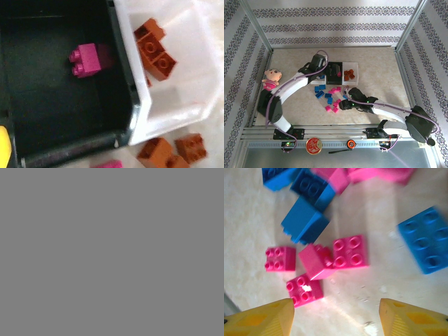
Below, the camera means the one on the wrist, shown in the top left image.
Prompt: From the wrist camera view, how far is the magenta brick located at (87, 60) from the fingertips (millimeters)? Answer in JSON.
Response: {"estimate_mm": 181}

Prompt: The black tray located at (45, 106): left or right of the hand? Answer in JSON.
Response: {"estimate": "left"}

Prompt: how far forward must the claw go to be level with the black tray located at (45, 106)
Use millimeters. Answer in JSON.
Response: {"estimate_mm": 141}

